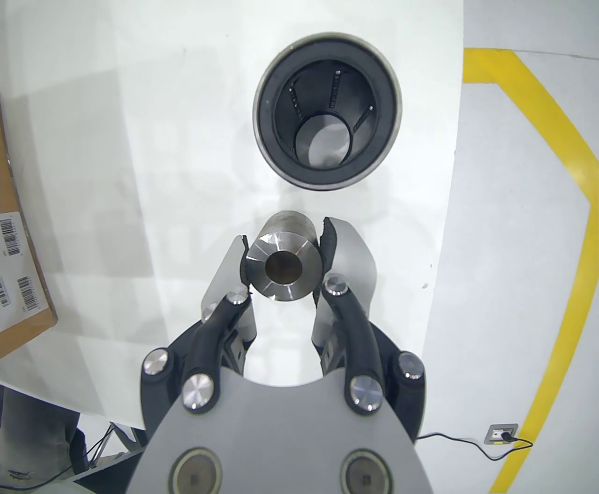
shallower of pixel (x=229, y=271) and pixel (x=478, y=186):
pixel (x=229, y=271)
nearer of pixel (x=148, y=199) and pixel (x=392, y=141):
pixel (x=392, y=141)
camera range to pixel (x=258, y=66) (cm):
13.3
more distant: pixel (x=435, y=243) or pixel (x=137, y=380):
pixel (x=137, y=380)
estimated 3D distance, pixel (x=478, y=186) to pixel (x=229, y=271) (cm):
83.7
